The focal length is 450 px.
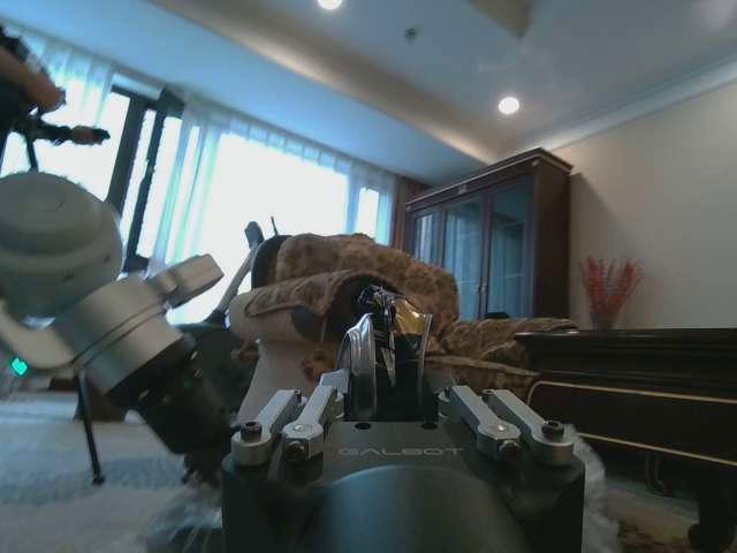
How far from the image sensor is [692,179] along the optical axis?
2802 millimetres

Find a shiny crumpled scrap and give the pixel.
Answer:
(387, 333)

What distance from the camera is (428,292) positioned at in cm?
222.8

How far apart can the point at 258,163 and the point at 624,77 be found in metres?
2.90

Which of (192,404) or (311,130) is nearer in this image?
(192,404)

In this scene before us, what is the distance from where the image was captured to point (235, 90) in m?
3.48

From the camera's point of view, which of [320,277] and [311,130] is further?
[311,130]

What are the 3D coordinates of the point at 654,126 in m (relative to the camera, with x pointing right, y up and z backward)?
(2.008, 1.051, -3.072)

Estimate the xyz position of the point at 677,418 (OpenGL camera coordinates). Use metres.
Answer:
(0.524, -0.233, -0.742)

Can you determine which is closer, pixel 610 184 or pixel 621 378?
pixel 621 378

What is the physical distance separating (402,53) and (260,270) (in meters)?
2.07

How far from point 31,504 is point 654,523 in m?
1.79

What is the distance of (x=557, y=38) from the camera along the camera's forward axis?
2.86 metres

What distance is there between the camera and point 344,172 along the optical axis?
4.41m

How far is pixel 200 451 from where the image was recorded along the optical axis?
1.048ft

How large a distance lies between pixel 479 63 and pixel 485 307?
1.78 metres

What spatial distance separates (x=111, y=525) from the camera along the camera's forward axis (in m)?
0.98

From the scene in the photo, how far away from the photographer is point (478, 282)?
3.62 m
